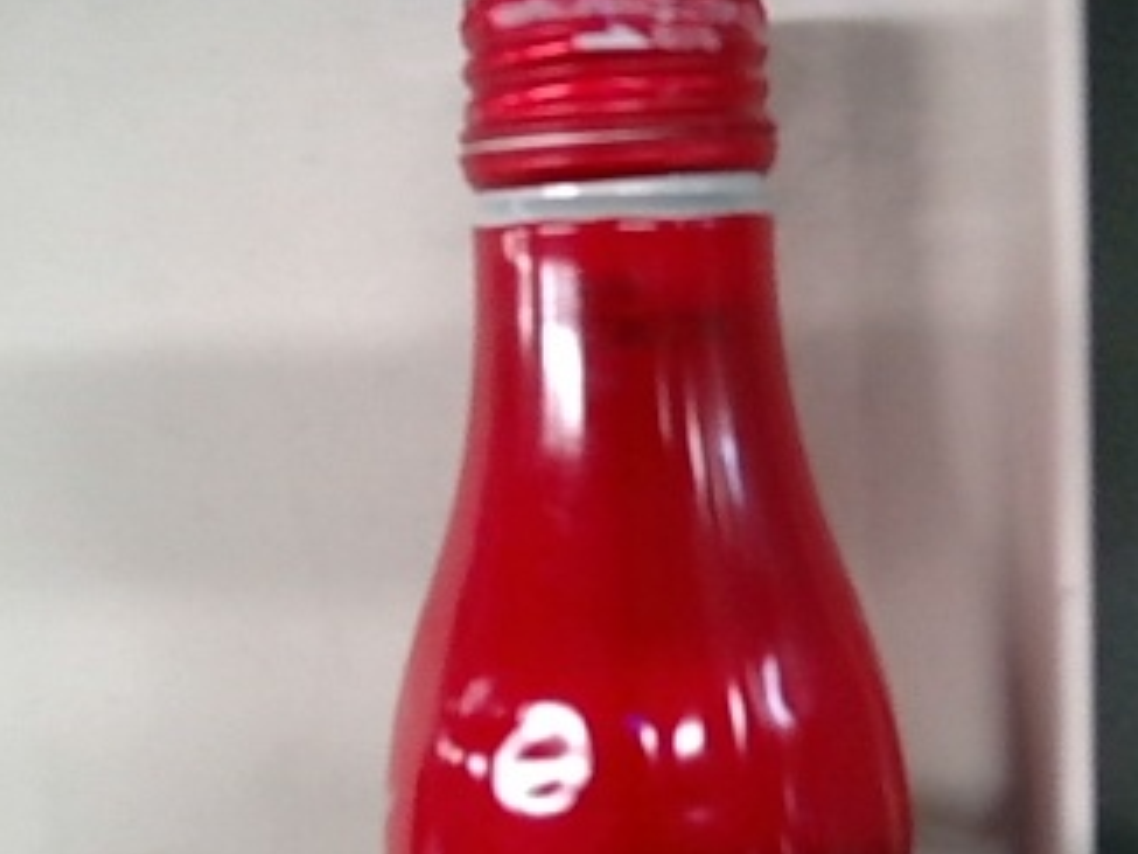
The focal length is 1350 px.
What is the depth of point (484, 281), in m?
0.129
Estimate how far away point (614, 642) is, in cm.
12.3
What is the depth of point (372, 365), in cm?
16.7
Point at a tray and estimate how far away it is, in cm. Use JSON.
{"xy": [29, 176], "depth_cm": 17.2}
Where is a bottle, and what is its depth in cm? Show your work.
Position in the image: (649, 705)
Opposite edges: (418, 640), (870, 640)
Apparent span = 870 - 418 = 452 px
Real span ≈ 4.4 cm
Distance = focal length × real span / apparent span = 1350 × 4.4 / 452 = 13.1 cm
